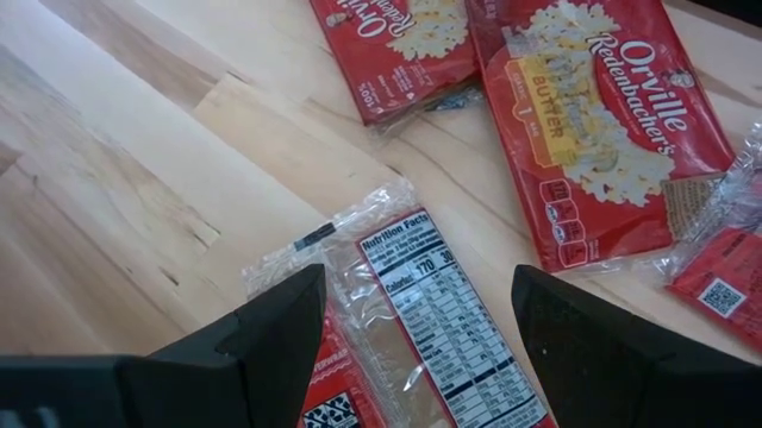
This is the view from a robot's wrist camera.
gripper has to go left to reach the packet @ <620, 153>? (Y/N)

N.

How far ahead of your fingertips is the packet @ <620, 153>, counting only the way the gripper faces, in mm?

91

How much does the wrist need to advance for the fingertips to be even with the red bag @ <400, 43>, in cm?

15.9

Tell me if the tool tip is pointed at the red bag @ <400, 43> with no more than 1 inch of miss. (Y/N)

N.

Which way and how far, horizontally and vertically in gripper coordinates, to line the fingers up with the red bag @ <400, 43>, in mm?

left by 3, up by 72

